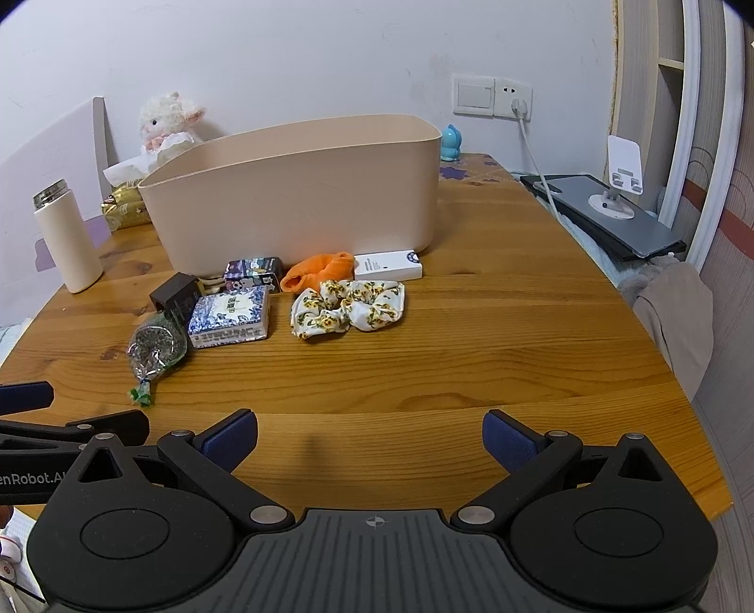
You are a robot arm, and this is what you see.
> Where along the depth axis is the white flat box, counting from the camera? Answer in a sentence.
The estimated depth of the white flat box from the camera is 30.1 centimeters.
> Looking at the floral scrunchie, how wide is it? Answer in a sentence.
The span of the floral scrunchie from edge to edge is 3.8 centimeters.
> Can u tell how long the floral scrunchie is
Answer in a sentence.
Measured end to end, the floral scrunchie is approximately 8.7 centimeters.
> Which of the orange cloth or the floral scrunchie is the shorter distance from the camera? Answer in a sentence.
Of the floral scrunchie and the orange cloth, the one nearer the lens is the floral scrunchie.
